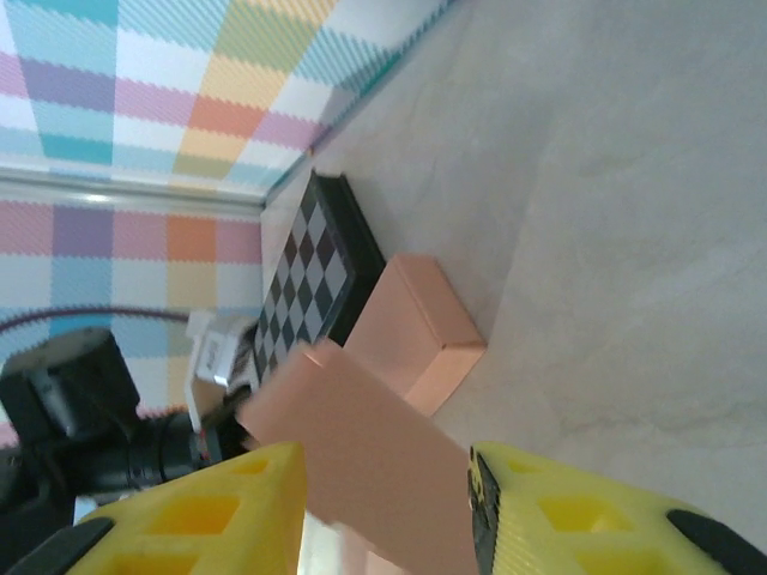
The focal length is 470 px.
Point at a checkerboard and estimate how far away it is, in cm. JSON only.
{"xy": [331, 262], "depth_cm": 52.1}
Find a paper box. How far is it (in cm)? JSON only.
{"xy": [416, 338], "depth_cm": 37.6}
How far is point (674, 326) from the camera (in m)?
0.246
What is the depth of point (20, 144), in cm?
66.2
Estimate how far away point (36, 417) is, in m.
0.299
